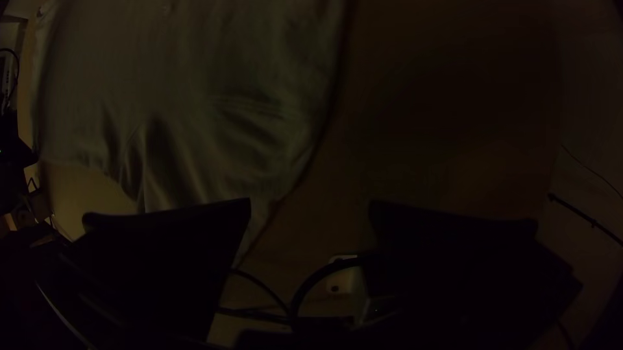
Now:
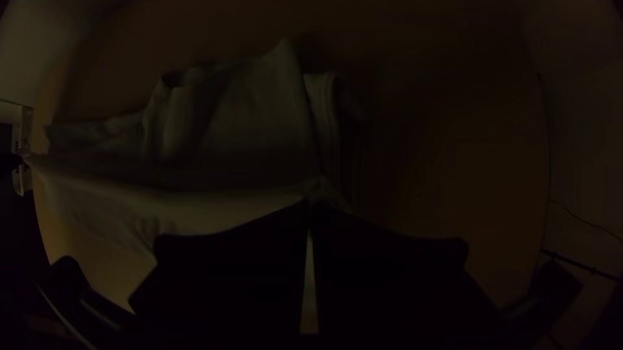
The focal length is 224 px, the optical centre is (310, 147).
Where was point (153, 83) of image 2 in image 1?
out of view
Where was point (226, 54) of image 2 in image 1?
out of view
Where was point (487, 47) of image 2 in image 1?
out of view
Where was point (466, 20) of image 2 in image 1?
out of view
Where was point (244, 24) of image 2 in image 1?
out of view
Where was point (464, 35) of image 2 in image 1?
out of view
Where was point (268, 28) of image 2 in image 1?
out of view
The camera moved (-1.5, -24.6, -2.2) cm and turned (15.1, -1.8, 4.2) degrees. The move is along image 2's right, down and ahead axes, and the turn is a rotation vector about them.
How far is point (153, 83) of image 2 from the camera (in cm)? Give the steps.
In image 1: out of view, so can't triangulate
Depth ≈ 19.9 cm
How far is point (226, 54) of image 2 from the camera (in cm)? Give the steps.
In image 1: out of view, so can't triangulate
Depth ≈ 19.4 cm
